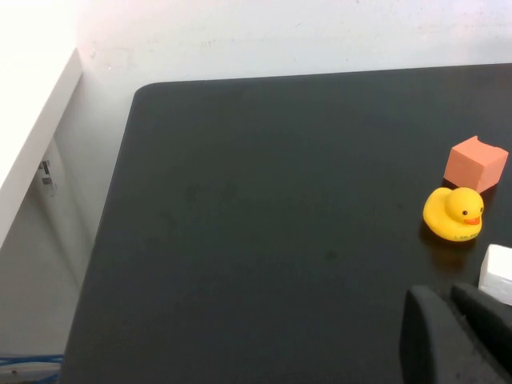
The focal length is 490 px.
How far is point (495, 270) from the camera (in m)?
0.37
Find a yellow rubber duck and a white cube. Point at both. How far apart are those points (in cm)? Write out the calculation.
Yellow rubber duck: at (452, 212), depth ~ 41.7 cm
White cube: at (494, 283), depth ~ 36.7 cm
Offset across the image ~ 5.3 cm
Depth offset = 41.7 - 36.7 = 5.0 cm
Total distance = sqrt(offset across the image**2 + depth offset**2) = sqrt(5.3**2 + 5.0**2) = 7.3 cm
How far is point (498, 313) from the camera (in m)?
0.10
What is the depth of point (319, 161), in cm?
52.9
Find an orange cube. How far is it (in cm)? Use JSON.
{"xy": [475, 166], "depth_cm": 46.2}
